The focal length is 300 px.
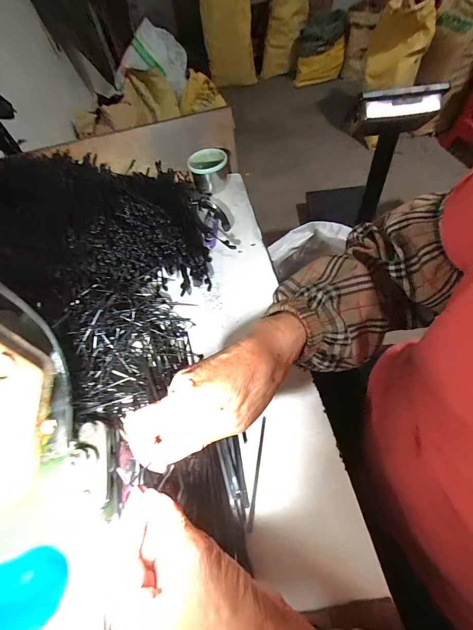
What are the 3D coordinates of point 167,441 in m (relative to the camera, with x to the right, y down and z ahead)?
(-0.049, 0.090, 0.212)

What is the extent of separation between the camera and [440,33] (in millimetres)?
1914

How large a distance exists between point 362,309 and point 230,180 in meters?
0.425

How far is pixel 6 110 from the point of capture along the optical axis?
0.673 metres

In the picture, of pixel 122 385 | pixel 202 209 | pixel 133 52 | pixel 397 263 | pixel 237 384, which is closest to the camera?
pixel 237 384

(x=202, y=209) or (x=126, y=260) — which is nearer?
(x=126, y=260)

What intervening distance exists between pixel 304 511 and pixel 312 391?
11.0 cm

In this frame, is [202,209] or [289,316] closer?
[289,316]

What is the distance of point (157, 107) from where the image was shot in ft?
6.118

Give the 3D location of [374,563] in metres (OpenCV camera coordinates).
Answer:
(0.110, 0.199, 0.239)

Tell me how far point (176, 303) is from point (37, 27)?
1725 mm

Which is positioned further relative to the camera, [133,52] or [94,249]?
[133,52]

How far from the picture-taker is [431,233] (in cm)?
26.5

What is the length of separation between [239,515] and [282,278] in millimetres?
855

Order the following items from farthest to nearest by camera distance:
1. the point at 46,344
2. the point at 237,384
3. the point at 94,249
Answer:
the point at 94,249 > the point at 46,344 > the point at 237,384

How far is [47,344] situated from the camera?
243 mm

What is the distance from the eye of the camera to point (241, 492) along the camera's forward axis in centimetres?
27.5

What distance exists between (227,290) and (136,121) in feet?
5.286

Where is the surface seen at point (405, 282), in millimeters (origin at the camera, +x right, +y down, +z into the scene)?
(157, -30, 278)

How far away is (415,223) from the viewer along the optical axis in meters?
0.275

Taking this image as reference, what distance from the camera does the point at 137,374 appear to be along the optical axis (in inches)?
14.16

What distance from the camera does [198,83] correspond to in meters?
2.103

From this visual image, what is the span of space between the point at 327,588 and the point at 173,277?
381 mm
